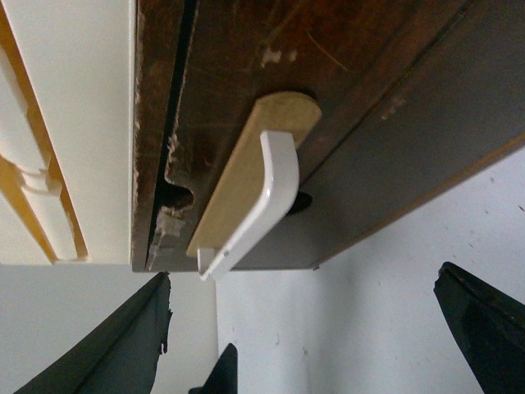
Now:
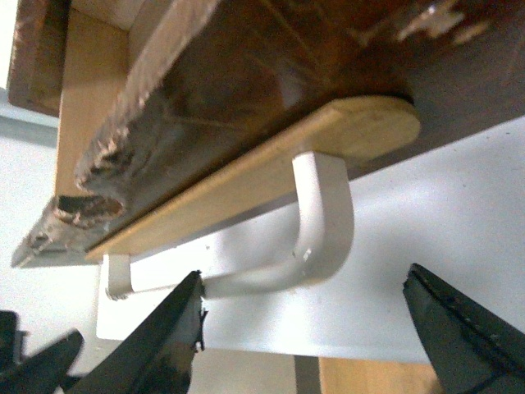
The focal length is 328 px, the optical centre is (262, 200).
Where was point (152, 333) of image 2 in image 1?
on the gripper
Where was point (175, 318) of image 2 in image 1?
on the gripper
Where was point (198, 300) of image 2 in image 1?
on the gripper
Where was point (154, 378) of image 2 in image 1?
on the gripper
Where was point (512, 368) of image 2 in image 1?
on the gripper
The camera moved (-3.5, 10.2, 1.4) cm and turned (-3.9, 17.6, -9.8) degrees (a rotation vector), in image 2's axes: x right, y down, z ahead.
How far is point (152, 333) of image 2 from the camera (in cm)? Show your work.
In image 1: it moves with the camera, so can't triangulate
Depth ~ 7.2 cm
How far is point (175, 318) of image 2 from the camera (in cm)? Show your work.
In image 1: it moves with the camera, so can't triangulate
Depth ~ 7.8 cm
